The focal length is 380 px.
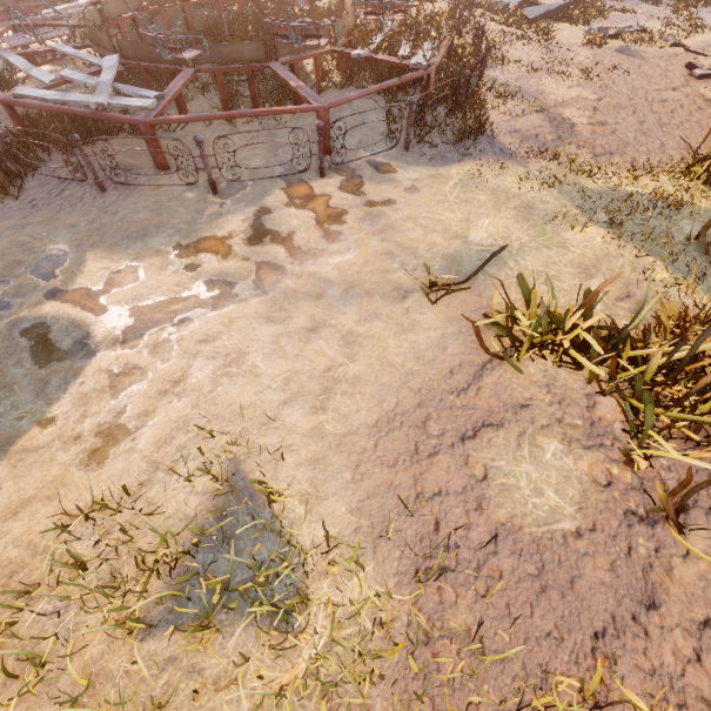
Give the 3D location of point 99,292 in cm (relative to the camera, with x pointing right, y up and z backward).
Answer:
(-355, 88, -523)

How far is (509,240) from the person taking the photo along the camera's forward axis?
573cm

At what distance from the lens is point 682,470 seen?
11.8 ft

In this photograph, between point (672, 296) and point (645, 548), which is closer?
point (645, 548)

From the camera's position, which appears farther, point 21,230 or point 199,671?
point 21,230

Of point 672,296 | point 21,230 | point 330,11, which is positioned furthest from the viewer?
point 330,11

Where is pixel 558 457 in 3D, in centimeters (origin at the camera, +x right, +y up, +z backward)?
(199, -100, -368)

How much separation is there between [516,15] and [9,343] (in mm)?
18793

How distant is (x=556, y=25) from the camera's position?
13900mm

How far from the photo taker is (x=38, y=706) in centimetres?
269

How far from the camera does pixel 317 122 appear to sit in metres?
6.30

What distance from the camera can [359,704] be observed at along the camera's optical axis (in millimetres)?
2528

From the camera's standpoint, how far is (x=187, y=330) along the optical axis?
479cm

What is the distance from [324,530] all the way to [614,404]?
3299 mm

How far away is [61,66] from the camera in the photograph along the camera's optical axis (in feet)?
38.4

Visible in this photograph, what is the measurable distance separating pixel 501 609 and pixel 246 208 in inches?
256

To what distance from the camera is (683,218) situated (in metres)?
5.90

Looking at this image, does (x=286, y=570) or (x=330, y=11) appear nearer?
(x=286, y=570)

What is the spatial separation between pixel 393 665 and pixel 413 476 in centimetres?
140

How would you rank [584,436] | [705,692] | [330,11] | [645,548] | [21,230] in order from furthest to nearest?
1. [330,11]
2. [21,230]
3. [584,436]
4. [645,548]
5. [705,692]

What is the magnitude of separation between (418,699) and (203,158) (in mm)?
7323

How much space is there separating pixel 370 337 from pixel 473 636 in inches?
120

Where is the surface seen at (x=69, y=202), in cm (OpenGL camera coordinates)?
(-498, 267, -656)
